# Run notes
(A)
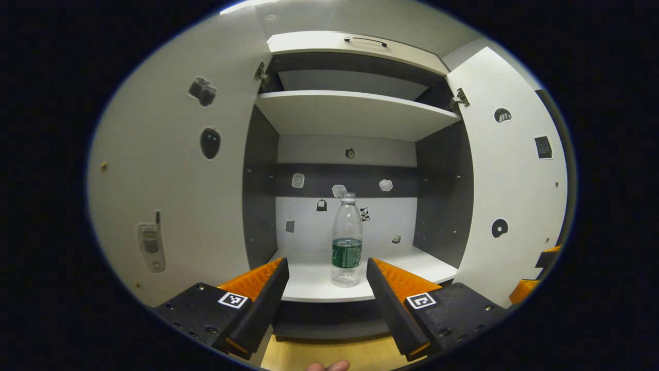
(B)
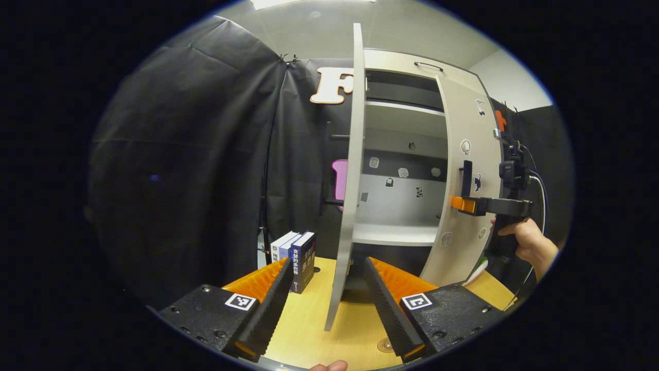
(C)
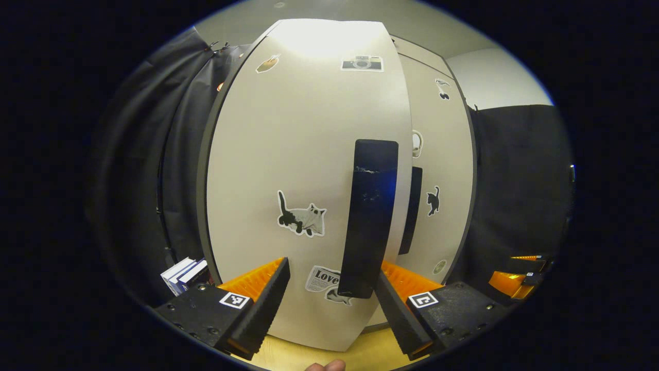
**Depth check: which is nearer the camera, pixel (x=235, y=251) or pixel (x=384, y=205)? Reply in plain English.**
The closer one is pixel (x=384, y=205).

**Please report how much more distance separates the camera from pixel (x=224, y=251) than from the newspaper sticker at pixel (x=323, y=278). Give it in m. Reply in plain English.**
Looks like 0.024 metres.

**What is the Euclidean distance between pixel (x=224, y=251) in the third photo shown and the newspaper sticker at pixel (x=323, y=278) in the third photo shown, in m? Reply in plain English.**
Best guess: 0.135 metres.

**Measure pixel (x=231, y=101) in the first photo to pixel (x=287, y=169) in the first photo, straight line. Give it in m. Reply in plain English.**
My estimate is 0.349 metres.

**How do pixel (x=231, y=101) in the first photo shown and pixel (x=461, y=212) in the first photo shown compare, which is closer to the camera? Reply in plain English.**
Pixel (x=231, y=101) in the first photo shown, it seems.

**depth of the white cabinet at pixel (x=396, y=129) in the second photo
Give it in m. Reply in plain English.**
It's roughly 0.615 metres from the lens.

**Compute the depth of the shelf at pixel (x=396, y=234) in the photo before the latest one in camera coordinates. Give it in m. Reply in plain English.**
Approximately 0.491 metres.

